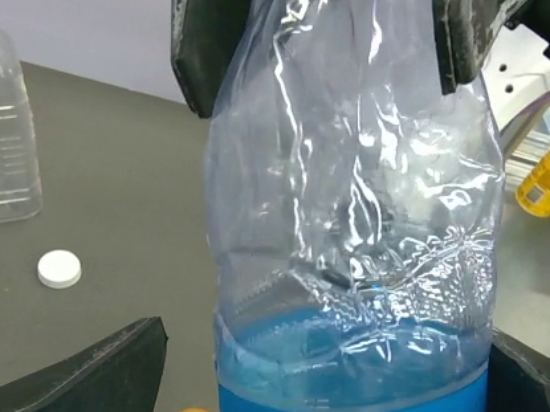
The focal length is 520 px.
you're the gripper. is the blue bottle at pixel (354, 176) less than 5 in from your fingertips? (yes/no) Yes
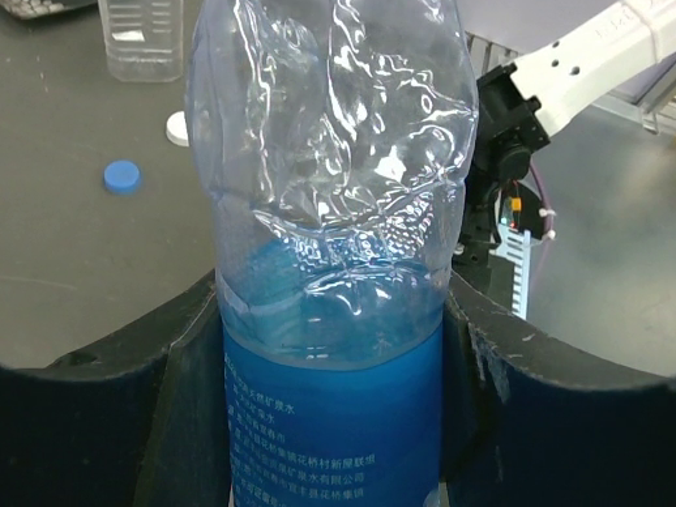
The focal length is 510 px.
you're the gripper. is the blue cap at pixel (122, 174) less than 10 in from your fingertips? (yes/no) No
